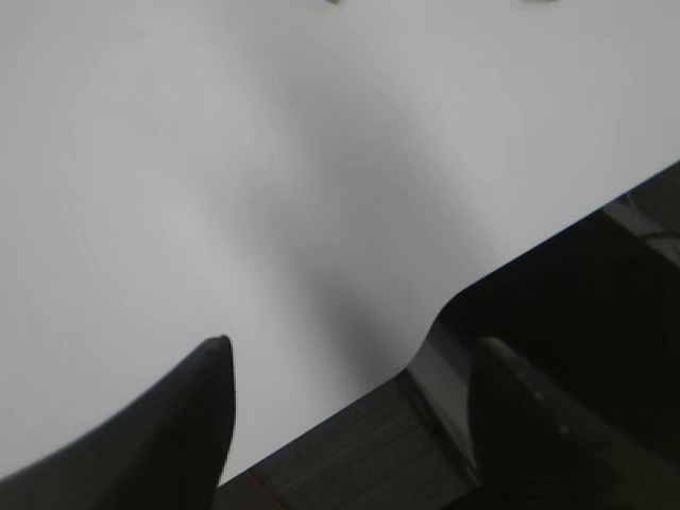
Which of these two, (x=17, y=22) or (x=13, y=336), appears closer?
(x=17, y=22)

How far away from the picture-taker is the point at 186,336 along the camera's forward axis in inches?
11.47

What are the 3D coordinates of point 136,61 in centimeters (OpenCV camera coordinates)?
(-10.3, -8.9, 26.7)

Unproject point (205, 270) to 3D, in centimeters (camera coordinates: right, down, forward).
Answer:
(-7.4, 1.9, 28.6)

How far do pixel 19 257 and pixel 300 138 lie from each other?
15.9 cm

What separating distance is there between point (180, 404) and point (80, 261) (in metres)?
0.222

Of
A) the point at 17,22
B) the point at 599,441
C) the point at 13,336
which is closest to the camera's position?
the point at 599,441

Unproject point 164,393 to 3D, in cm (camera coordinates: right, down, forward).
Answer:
(-3.0, 2.7, 9.1)

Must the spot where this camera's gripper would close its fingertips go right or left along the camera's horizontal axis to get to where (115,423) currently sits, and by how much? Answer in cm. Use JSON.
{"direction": "left", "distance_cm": 3.7}

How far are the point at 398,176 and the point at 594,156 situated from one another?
11.2 centimetres

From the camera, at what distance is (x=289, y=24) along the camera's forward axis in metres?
0.271

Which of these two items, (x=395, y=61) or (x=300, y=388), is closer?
(x=395, y=61)

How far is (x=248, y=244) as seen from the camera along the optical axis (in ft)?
0.940

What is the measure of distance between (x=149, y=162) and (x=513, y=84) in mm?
200

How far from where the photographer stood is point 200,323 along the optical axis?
29.1 cm

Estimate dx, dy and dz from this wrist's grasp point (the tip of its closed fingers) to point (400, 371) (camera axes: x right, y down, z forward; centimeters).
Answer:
(3.3, 4.8, 18.8)

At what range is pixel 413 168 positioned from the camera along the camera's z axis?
0.289 m

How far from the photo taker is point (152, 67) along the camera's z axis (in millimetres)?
268

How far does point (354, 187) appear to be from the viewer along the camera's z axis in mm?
287

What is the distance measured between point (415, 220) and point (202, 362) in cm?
20.6

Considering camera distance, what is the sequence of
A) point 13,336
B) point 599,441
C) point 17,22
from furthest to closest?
1. point 13,336
2. point 17,22
3. point 599,441

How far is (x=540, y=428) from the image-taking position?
0.083 metres

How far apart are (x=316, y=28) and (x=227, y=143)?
0.248 feet

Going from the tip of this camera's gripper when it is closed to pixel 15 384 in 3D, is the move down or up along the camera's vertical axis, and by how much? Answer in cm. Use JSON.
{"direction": "down", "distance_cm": 4.9}

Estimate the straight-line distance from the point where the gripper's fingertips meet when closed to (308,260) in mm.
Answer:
173

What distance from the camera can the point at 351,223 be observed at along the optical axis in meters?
0.290
